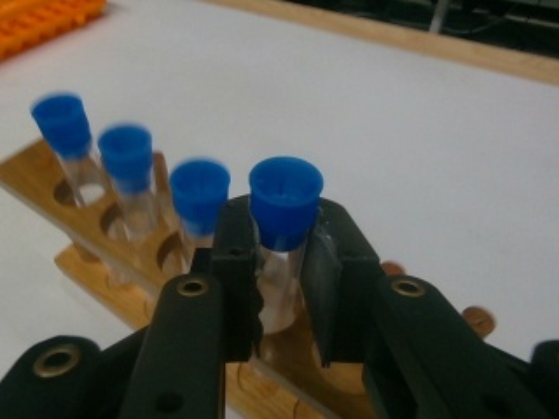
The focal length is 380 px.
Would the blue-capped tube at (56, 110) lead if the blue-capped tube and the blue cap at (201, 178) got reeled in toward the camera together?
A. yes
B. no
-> B. no
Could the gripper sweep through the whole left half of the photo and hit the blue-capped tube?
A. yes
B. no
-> A. yes
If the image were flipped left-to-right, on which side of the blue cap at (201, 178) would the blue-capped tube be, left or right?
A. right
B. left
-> A. right
